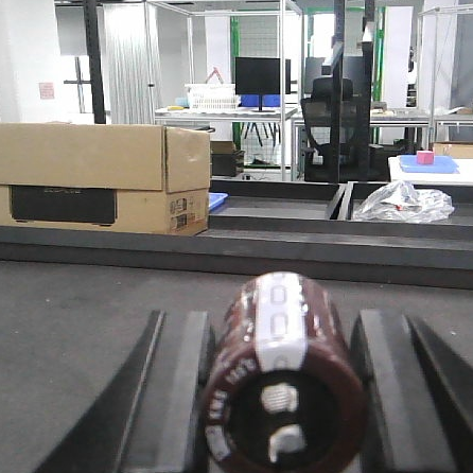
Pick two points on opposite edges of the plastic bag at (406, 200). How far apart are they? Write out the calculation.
Physical size ≈ 25.3 cm
Opposite edges: (364, 199), (450, 203)
Size in pixels = √((450 - 364)² + (203 - 199)²) = 86 px
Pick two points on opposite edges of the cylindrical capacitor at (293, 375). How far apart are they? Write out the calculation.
Physical size ≈ 2.5 cm
Opposite edges: (210, 375), (355, 375)
Size in pixels = 355 - 210 = 145 px
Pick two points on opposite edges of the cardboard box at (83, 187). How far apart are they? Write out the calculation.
Physical size ≈ 21.0 cm
Opposite edges: (82, 228), (87, 126)
Size in pixels = √((87 - 82)² + (228 - 126)²) = 102 px
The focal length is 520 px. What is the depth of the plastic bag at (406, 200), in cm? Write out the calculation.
Depth = focal length · physical size / size in pixels = 520 · 25.3 / 86 = 153.0 cm
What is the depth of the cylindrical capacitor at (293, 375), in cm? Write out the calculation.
Depth = focal length · physical size / size in pixels = 520 · 2.5 / 145 = 9.0 cm
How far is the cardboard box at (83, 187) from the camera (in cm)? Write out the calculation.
Depth = focal length · physical size / size in pixels = 520 · 21.0 / 102 = 107.1 cm
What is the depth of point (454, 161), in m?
2.185
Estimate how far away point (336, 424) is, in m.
0.088
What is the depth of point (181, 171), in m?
1.102
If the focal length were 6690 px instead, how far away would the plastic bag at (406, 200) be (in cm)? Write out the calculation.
Depth = focal length · physical size / size in pixels = 6690 · 25.3 / 86 = 1968.1 cm
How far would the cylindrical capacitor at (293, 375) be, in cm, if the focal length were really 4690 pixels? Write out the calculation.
Depth = focal length · physical size / size in pixels = 4690 · 2.5 / 145 = 80.9 cm
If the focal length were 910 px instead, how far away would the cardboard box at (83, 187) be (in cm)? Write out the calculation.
Depth = focal length · physical size / size in pixels = 910 · 21.0 / 102 = 187.4 cm
